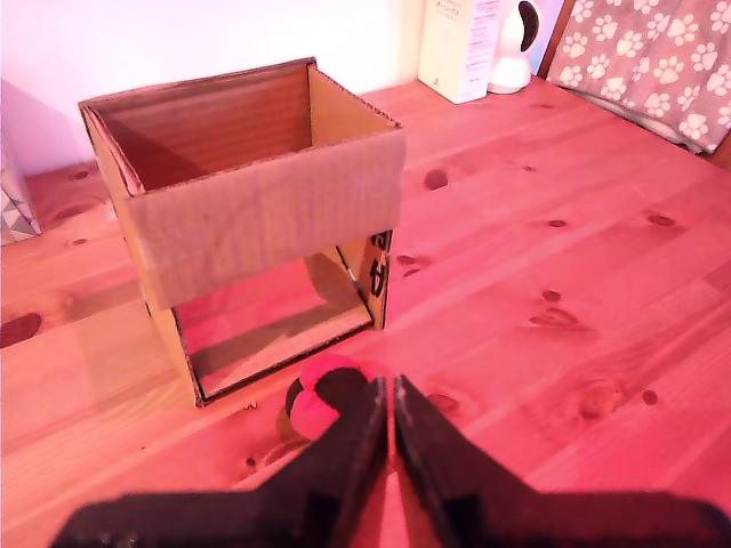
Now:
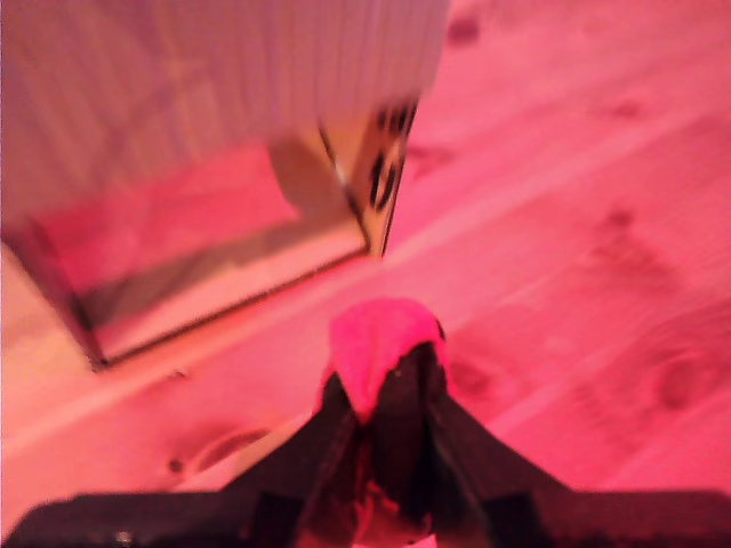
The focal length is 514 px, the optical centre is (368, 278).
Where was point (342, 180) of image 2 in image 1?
[353, 280]
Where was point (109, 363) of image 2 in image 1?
[207, 400]
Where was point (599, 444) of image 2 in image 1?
[536, 442]
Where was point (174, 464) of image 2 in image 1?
[250, 461]
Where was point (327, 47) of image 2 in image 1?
[339, 204]
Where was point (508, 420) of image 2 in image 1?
[473, 429]
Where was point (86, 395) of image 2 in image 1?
[193, 421]
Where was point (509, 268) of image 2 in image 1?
[472, 332]
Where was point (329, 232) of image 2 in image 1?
[346, 312]
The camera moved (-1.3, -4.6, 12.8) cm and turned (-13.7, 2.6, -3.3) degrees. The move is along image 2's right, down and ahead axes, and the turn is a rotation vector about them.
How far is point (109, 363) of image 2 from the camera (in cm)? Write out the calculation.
In image 1: (207, 400)
Lens distortion: small
With the camera's turn undone = (207, 400) rotated by (13.7, -2.6, 3.3) degrees = (182, 266)
Shift in y = 266 - 363 = -97 px
Pixels from centre = 266 - 278 = -12 px
Depth = (focal length * move down - pixels from centre * move ahead) / shift = (514 * (-4.6) - (-12) * 12.8) / (-97) = (-2364.4 - (-153.6)) / (-97) = -2210.8 / (-97) = 22.8 cm
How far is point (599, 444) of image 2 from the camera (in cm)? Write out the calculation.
In image 1: (536, 442)
Lens distortion: small
With the camera's turn undone = (536, 442) rotated by (13.7, -2.6, 3.3) degrees = (498, 321)
Shift in y = 321 - 444 = -123 px
Pixels from centre = 321 - 278 = 43 px
Depth = (focal length * move down - pixels from centre * move ahead) / shift = (514 * (-4.6) - 43 * 12.8) / (-123) = (-2364.4 - 550.4) / (-123) = -2914.8 / (-123) = 23.7 cm
